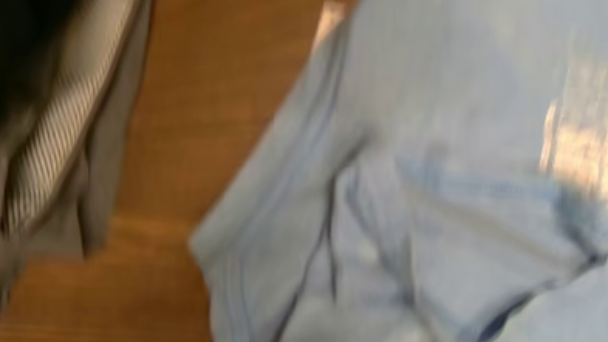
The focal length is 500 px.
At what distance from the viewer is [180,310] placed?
0.240 meters

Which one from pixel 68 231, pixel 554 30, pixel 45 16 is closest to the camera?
pixel 45 16

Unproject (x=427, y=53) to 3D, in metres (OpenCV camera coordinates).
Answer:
(0.062, -0.058, 0.248)

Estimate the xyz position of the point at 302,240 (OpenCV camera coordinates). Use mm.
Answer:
(0, 34, 241)

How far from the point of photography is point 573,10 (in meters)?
0.248

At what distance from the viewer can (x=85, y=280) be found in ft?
0.798

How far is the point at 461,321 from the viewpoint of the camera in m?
0.235

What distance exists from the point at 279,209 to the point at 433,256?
0.078 metres

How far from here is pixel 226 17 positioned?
253 mm

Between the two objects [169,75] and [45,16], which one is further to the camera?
[169,75]

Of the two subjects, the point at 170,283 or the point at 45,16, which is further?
the point at 170,283

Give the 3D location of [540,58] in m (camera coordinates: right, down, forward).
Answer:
(0.120, -0.057, 0.246)

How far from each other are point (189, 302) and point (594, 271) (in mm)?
199

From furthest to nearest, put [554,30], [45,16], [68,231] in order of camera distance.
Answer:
[554,30], [68,231], [45,16]

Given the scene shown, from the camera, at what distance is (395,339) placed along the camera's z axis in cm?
23.5

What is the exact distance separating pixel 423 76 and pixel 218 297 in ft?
0.479

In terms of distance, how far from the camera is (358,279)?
0.782 ft

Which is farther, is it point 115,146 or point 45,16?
point 115,146

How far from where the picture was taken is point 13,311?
243mm

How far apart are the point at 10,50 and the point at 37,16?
0.014m

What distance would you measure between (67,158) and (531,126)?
0.216 metres

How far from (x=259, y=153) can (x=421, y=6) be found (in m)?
0.109

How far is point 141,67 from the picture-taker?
0.252 metres
